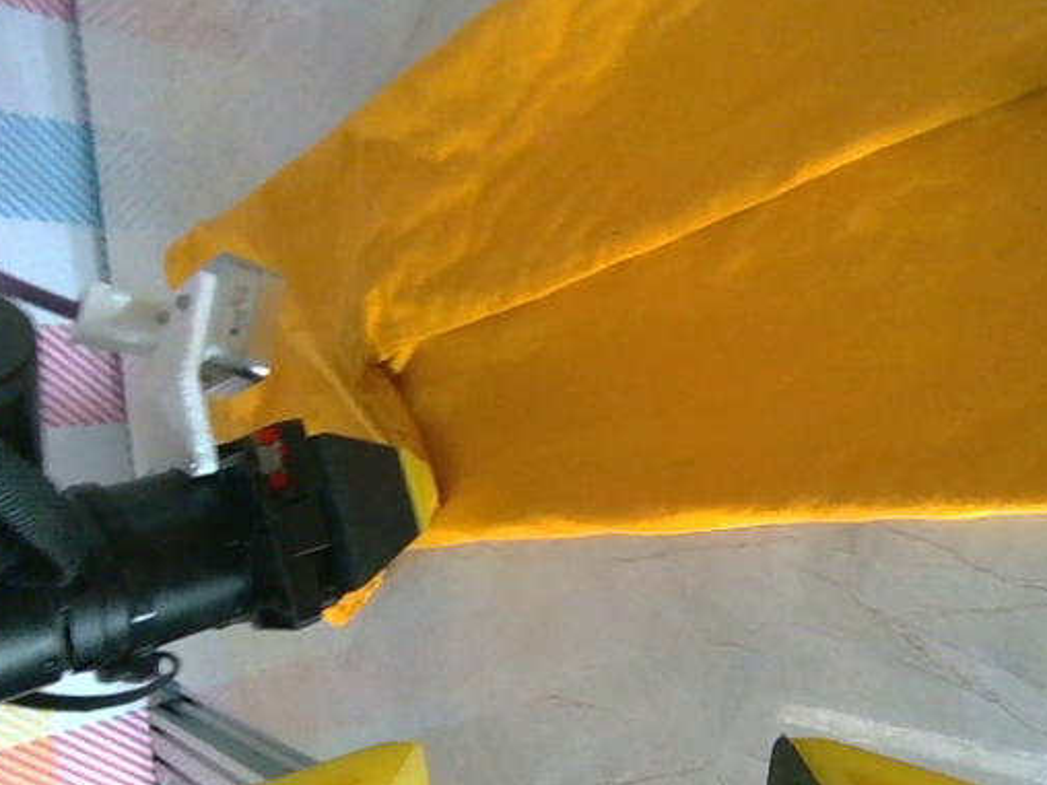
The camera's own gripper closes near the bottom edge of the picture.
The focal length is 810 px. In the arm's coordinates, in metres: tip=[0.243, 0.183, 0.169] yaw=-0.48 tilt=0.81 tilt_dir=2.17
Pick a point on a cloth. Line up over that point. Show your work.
Cloth: at (712, 256)
Where the gripper would land: (1018, 560)
Offset right in the image ≈ -0.090 m
Offset up in the image ≈ 0.086 m
Image right, in the arm's axes = (cos(yaw), sin(yaw)) = (cos(-0.48), sin(-0.48)) = (0.887, -0.462)
Image up, in the arm's axes = (-sin(yaw), cos(yaw)) = (0.462, 0.887)
Move = offset right × image right + offset up × image up = -0.090 × (0.887, -0.462) + 0.086 × (0.462, 0.887) = (-0.040, 0.118) m
New position = tip + move = (0.243, 0.183) + (-0.040, 0.118) = (0.203, 0.301) m
Length of the move = √((-0.040)² + 0.118²) = 0.125 m
Lined up to begin with (within 0.02 m)? 0.125 ≥ 0.02, so no
